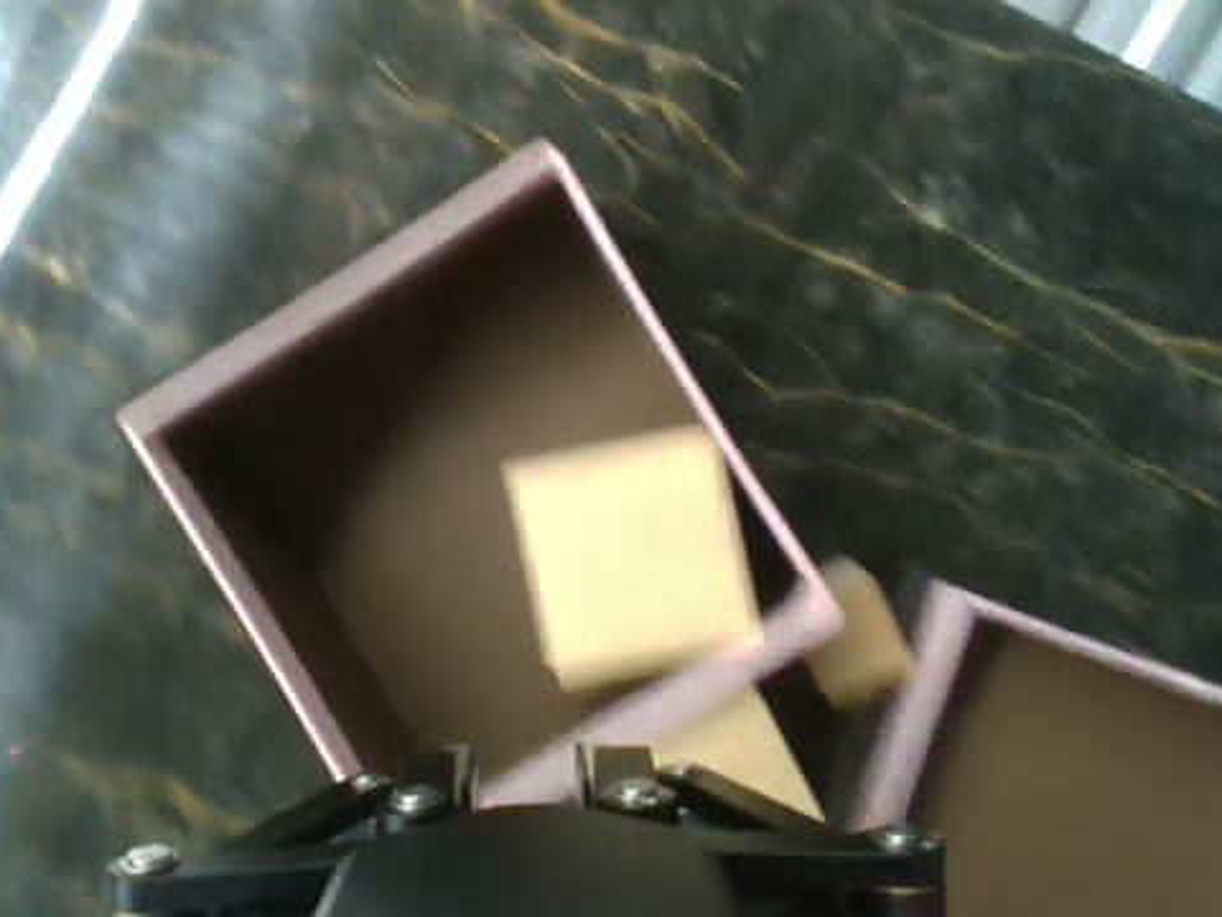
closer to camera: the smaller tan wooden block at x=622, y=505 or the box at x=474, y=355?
the smaller tan wooden block

